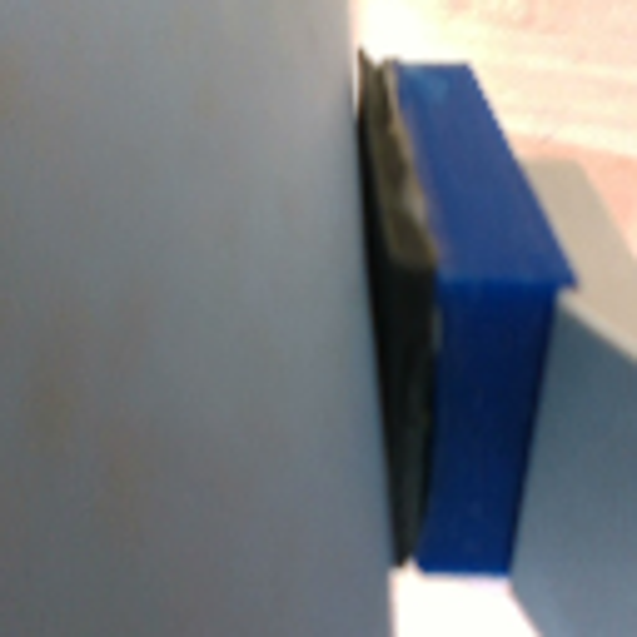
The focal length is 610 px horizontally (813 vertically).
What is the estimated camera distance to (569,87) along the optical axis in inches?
10.65

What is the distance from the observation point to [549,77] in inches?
10.59

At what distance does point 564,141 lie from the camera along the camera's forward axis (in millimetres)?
281

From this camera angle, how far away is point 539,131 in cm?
27.9

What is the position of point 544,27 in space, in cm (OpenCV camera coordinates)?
(9.5, -9.1, 26.0)

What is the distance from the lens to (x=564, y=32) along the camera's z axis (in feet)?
0.86

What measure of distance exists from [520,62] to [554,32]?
16 mm

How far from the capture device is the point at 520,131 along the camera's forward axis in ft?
0.92

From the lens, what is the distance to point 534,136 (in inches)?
11.04

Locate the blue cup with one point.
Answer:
(485, 325)

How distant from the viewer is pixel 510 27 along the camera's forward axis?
0.866 ft

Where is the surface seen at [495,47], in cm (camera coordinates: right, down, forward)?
(7.6, -8.7, 26.7)
